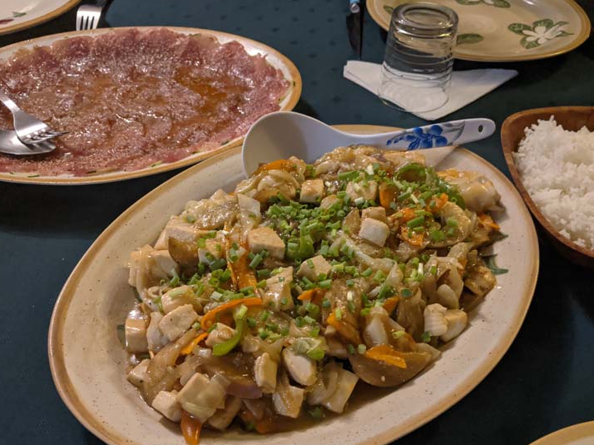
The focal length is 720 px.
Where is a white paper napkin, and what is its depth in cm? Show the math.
Position in the image: (457, 89)
Edge pixels: (343, 74), (515, 76)
Span in pixels = √((515 - 343)² + (76 - 74)²) = 172 px
True span ≈ 16.7 cm
Distance = focal length · true span / span in pixels = 720 · 16.7 / 172 = 69.9 cm
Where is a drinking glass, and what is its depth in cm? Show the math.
Position in the image: (418, 57)
Edge pixels: (408, 111), (429, 2)
Span in pixels = √((429 - 408)² + (111 - 2)²) = 111 px
True span ≈ 10.2 cm
Distance = focal length · true span / span in pixels = 720 · 10.2 / 111 = 66.2 cm
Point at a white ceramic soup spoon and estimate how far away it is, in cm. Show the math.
Position in the image: (326, 137)
Edge pixels: (242, 144), (495, 130)
Span in pixels = √((495 - 242)² + (144 - 130)²) = 253 px
True span ≈ 19.9 cm
Distance = focal length · true span / span in pixels = 720 · 19.9 / 253 = 56.6 cm
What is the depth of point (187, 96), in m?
0.699
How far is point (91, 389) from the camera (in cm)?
41.7
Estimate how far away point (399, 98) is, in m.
0.678
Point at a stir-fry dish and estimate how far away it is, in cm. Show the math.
Position in the image: (307, 288)
Edge pixels: (129, 371), (499, 199)
Span in pixels = √((499 - 129)² + (371 - 199)²) = 408 px
True span ≈ 25.9 cm
Distance = focal length · true span / span in pixels = 720 · 25.9 / 408 = 45.7 cm
